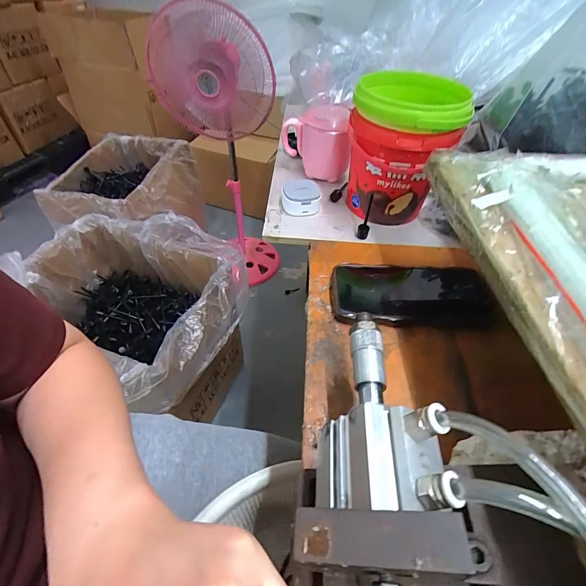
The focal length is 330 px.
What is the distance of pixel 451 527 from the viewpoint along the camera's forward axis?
0.435 ft

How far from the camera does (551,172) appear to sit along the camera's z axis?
0.840 feet

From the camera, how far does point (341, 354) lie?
1.032 feet

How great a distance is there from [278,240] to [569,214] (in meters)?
0.299

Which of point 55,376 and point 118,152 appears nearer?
point 55,376

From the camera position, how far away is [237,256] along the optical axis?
77.9 centimetres

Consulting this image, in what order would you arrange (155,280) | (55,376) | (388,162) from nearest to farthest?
1. (55,376)
2. (388,162)
3. (155,280)

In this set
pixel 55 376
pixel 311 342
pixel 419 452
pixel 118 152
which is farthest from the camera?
pixel 118 152

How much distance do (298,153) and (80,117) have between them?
1630 mm

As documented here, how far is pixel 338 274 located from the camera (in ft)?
1.800

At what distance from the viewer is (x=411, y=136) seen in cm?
36.0

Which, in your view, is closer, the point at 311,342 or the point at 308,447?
the point at 308,447

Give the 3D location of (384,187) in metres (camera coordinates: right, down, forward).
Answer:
(0.115, -0.133, 0.416)

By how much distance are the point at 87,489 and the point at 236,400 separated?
86.4cm

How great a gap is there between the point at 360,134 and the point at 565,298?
11.90 inches

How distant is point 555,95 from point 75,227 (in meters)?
0.977

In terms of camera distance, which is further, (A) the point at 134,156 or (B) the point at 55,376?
(A) the point at 134,156

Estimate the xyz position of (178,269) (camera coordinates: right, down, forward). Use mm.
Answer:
(-293, -60, 846)

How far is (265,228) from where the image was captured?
0.450 metres

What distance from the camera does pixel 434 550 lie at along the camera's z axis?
0.129 metres

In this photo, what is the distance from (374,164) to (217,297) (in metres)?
0.444

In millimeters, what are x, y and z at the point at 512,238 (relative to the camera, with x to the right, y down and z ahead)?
(144, -36, 215)

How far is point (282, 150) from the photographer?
59.4 centimetres
